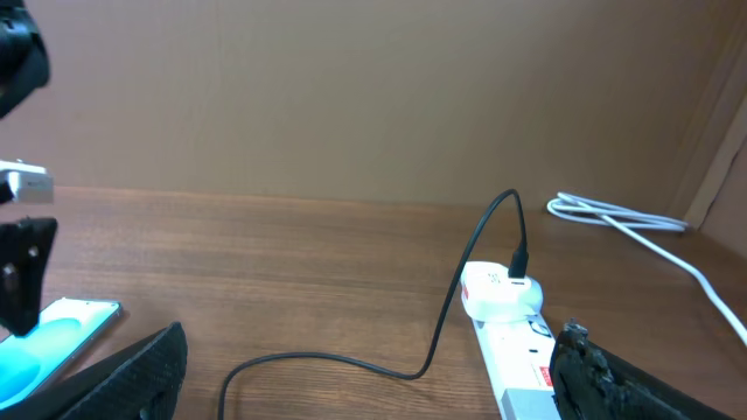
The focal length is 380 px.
<question>how much sideways and how much vertical for the gripper to target the phone
Use cm. No need to be exact. Leave out the unit. Positive means right and up.</question>
<answer>(-27, -16)</answer>
<question>Range to the phone in cm? No need to be exact. Leave out the unit.</question>
<answer>31</answer>
